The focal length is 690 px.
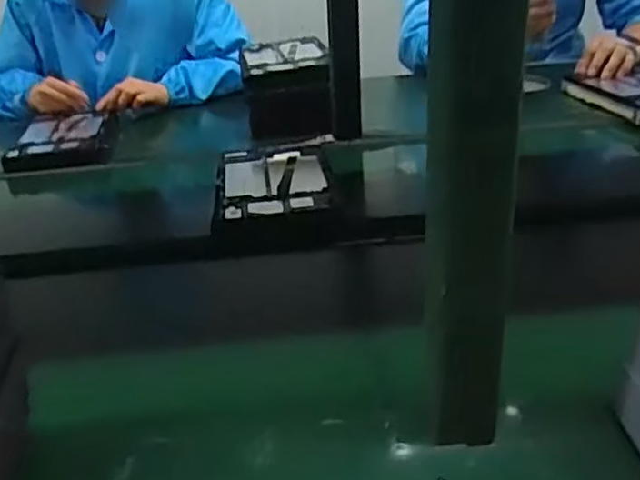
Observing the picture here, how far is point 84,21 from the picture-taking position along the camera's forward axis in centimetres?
137.7

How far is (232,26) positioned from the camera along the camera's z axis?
4.597ft

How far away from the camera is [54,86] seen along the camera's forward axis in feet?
4.11

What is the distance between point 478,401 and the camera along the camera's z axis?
449 mm

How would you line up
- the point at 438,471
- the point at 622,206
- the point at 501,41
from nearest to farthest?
the point at 501,41 → the point at 438,471 → the point at 622,206

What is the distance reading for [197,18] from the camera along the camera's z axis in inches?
54.36

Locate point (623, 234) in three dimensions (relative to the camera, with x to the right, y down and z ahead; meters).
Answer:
(0.563, -0.011, 1.298)

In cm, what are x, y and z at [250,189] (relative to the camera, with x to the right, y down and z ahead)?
(-9.1, -6.6, 89.1)

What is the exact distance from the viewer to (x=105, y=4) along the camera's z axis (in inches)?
51.61

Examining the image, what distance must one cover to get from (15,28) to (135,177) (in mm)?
384

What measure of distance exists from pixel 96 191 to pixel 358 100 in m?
0.58

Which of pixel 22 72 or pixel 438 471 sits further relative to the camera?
pixel 22 72

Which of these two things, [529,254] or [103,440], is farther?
[529,254]

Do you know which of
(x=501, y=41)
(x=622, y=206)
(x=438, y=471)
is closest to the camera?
(x=501, y=41)

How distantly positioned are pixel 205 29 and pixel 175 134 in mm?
224

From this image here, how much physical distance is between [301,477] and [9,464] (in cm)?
18.5

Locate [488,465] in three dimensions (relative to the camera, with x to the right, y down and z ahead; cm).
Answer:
(11.1, 14.8, 45.6)

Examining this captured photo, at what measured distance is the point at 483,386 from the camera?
0.44m

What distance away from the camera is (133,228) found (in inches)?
54.55

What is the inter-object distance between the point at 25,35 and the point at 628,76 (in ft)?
3.74

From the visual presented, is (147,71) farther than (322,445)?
Yes

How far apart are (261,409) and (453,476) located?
151 millimetres

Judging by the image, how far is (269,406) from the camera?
52.3cm
